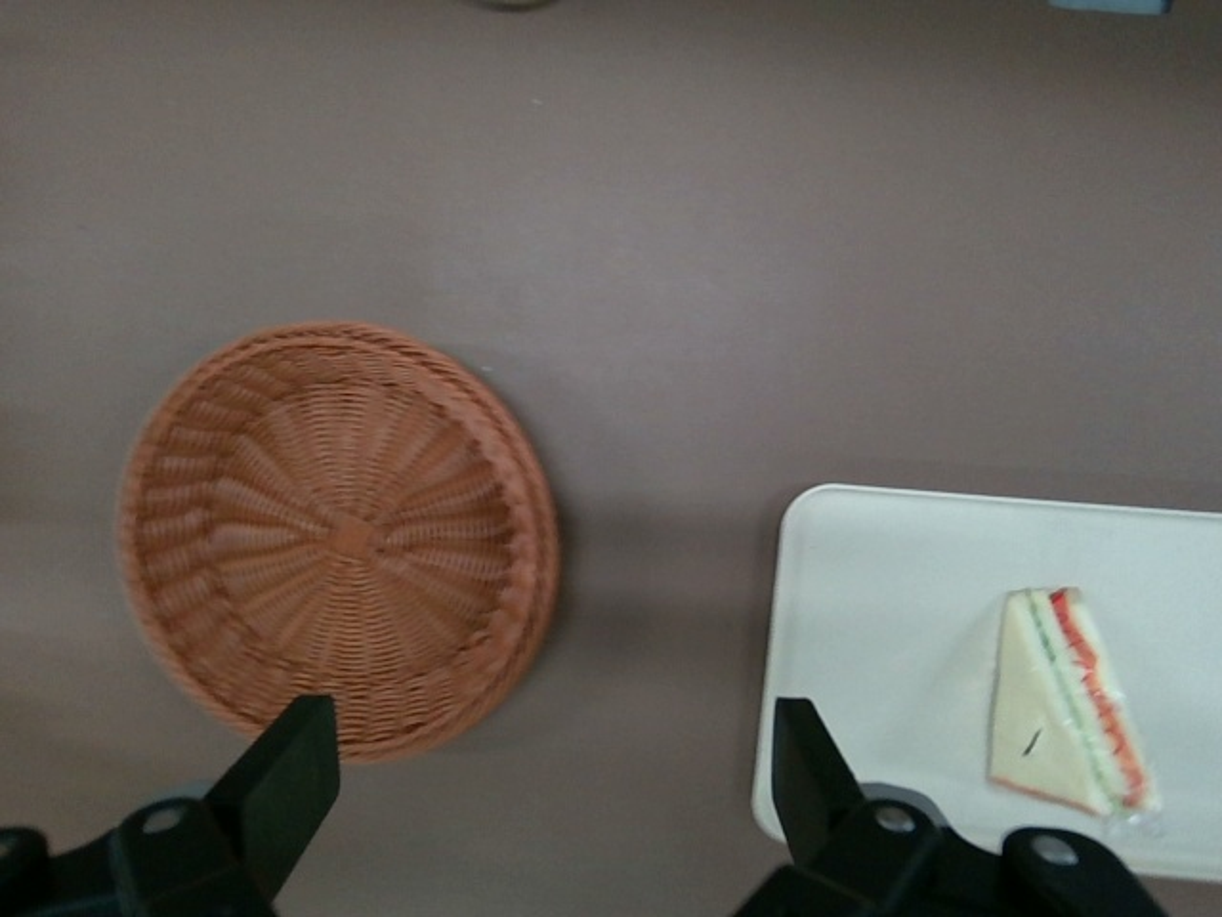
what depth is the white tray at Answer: 524 millimeters
